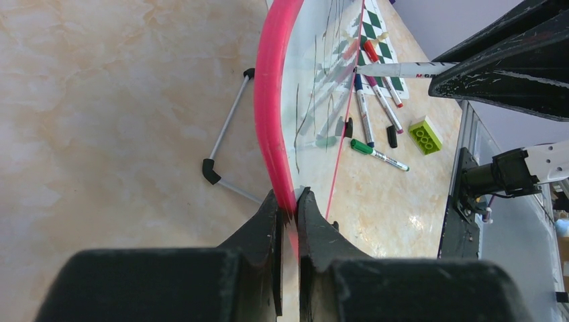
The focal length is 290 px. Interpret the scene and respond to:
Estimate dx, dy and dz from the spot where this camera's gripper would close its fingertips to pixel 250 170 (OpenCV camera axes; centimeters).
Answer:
(-4.2, -0.9, 16.3)

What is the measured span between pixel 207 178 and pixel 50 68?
15.2cm

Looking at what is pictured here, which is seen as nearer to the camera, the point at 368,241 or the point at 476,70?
the point at 476,70

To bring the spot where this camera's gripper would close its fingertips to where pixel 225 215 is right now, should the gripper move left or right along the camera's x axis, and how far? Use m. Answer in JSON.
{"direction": "left", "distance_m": 0.061}

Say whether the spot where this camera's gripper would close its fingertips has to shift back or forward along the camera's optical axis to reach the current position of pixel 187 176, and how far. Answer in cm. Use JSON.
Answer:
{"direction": "forward", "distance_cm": 12.0}

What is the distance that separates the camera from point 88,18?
25.8 centimetres

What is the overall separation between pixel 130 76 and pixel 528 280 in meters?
0.921

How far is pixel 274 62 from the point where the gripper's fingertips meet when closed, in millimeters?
85

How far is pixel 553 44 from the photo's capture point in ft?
0.472

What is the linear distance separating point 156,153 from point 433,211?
1.566ft

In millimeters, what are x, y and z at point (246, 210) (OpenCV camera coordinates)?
(-44, 51, 295)

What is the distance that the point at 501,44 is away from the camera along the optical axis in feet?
0.516

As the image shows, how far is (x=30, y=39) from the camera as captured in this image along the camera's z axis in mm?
227

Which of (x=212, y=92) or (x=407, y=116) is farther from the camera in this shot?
(x=407, y=116)

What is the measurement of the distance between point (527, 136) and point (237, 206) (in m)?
0.915

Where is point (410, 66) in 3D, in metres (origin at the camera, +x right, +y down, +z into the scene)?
(0.079, -0.061, 0.187)

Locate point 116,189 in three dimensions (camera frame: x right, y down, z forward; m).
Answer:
(-0.139, 0.023, 0.231)

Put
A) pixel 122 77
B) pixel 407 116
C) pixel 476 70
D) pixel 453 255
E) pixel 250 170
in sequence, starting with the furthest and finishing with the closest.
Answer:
pixel 407 116 → pixel 453 255 → pixel 250 170 → pixel 122 77 → pixel 476 70

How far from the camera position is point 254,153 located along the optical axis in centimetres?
32.2

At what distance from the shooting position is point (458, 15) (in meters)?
0.713

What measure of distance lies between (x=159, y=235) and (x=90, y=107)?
0.120m

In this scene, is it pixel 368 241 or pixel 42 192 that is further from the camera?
pixel 368 241

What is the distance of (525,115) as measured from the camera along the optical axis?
31.11 inches

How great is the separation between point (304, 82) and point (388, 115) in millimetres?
440

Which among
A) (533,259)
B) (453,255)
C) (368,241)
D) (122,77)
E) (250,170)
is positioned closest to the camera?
(122,77)

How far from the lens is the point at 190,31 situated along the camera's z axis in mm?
320

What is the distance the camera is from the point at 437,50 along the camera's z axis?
0.783m
